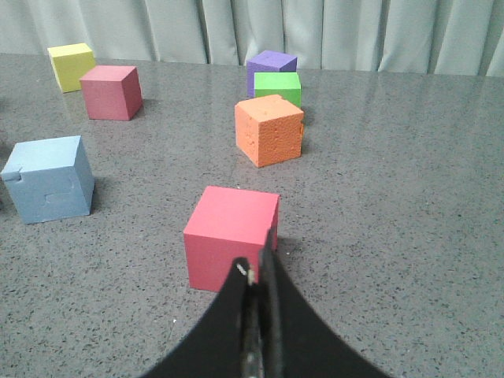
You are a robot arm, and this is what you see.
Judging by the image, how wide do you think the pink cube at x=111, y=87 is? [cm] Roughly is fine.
8 centimeters
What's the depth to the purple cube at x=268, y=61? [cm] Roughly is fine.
60 centimeters
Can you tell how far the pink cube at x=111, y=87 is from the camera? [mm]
538 millimeters
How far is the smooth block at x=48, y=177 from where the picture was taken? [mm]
358 millimeters
